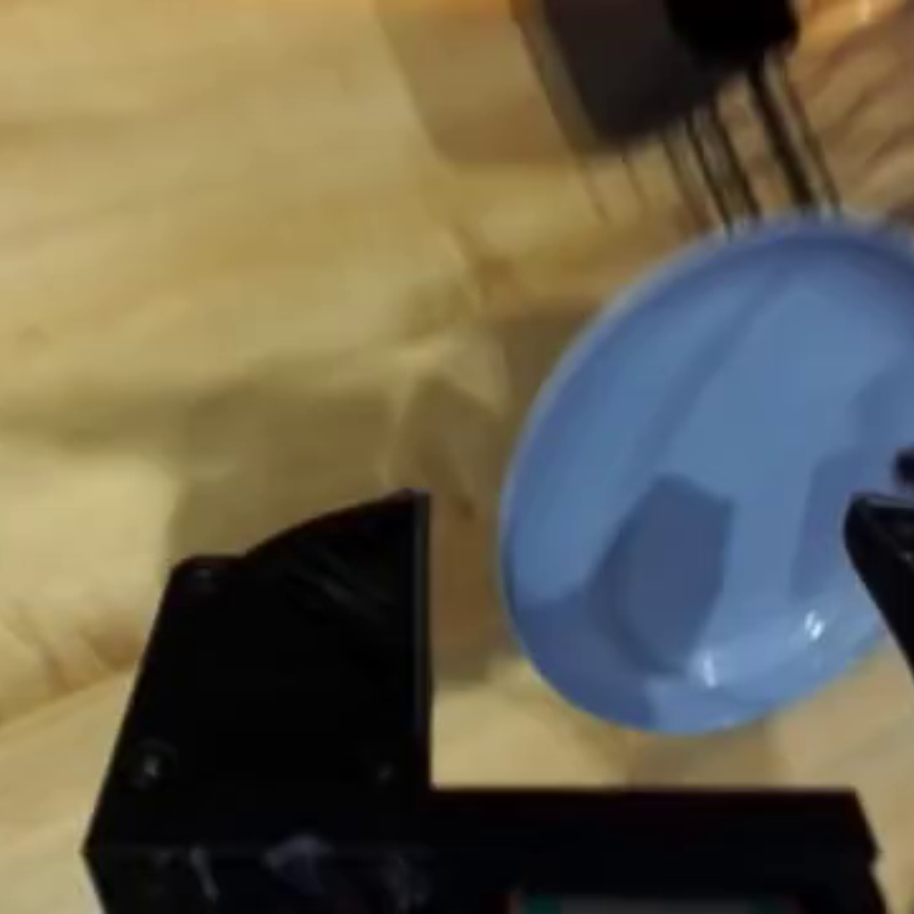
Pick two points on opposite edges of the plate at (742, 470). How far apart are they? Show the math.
Real span ≈ 17.3 cm
Edge pixels: (599, 715), (867, 225)
Span in the image = √((867 - 599)² + (715 - 225)²) = 559 px
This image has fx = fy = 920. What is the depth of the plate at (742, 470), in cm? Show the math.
Depth = focal length · real span / span in the image = 920 · 17.3 / 559 = 28.5 cm
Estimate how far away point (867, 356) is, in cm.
29.5
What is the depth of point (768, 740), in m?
0.491
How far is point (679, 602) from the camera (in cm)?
31.7
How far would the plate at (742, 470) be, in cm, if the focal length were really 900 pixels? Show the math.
Depth = focal length · real span / span in the image = 900 · 17.3 / 559 = 27.9 cm
